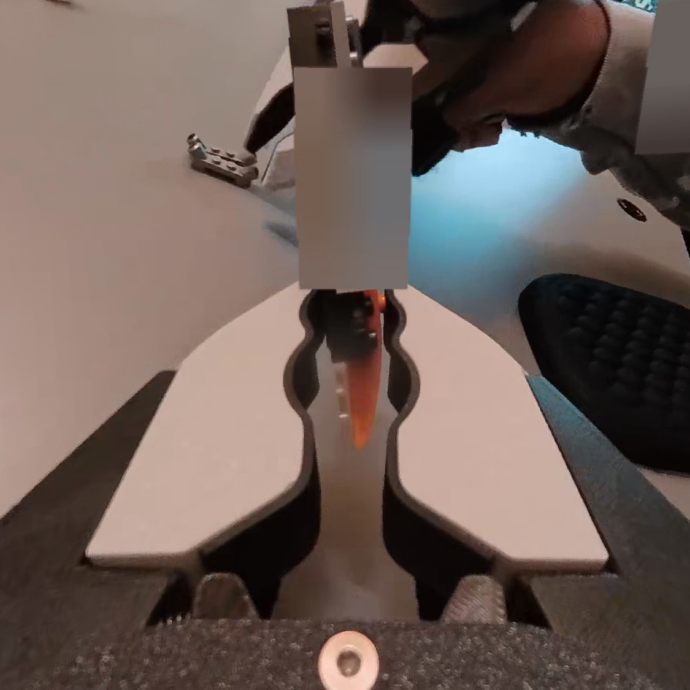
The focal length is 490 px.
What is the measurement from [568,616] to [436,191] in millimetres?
327

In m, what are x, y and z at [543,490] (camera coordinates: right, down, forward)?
(0.029, 0.021, 0.073)

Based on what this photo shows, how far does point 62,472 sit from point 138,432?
12 mm

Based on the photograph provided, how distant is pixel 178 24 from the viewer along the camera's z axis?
0.350 meters

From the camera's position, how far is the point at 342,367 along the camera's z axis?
4.93 inches

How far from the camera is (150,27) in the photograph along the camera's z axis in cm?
33.2

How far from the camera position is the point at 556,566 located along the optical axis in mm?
63

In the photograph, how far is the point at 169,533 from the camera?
2.62 inches

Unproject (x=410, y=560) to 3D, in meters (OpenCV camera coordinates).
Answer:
(0.010, 0.032, 0.075)

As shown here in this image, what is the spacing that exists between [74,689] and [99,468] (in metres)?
0.032

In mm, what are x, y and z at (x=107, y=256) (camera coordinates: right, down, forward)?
(-97, -37, 203)

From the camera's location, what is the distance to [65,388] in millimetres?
165

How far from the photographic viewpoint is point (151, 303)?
19.7cm

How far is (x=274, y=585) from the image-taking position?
5.96 inches

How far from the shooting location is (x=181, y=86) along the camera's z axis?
0.303 m
